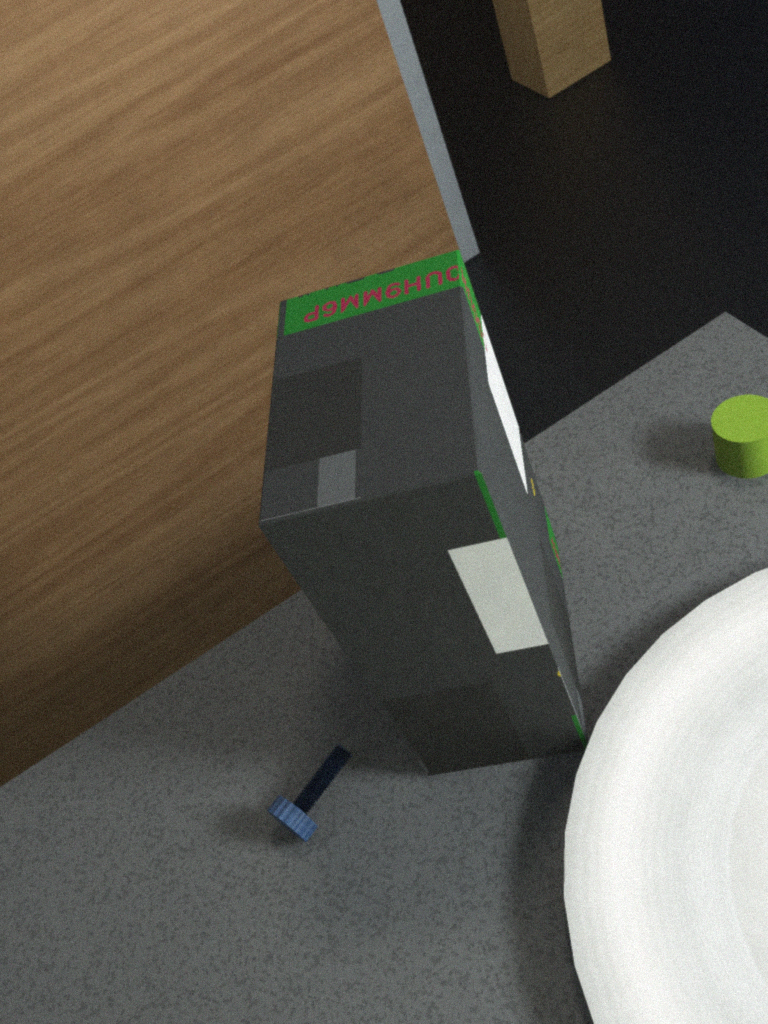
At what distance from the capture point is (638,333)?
147.6 centimetres

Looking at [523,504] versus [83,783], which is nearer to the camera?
[523,504]

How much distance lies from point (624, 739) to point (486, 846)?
6.3 cm

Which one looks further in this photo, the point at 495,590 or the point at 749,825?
the point at 749,825

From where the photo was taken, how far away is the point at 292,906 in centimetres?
36.8

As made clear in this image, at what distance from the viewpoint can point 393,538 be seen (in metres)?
0.274

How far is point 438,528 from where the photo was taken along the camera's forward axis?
27.1 centimetres

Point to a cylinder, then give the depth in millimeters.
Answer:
(741, 436), 407 millimeters

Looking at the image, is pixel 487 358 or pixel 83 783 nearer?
pixel 487 358

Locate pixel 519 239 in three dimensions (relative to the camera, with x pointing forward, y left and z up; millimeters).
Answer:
(1717, -233, 469)

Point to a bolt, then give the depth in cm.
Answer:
(309, 796), 38.1 cm

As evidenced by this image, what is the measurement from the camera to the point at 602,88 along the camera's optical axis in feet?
6.348

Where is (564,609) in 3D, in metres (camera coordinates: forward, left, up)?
(0.395, -0.071, -0.039)

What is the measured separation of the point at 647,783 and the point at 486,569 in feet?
0.372

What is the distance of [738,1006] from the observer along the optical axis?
29.5 cm

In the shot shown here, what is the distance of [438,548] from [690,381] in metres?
0.239

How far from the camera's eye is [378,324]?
0.307 m

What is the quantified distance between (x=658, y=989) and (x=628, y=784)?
0.066m

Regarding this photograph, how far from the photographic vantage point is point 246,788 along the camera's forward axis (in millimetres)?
407
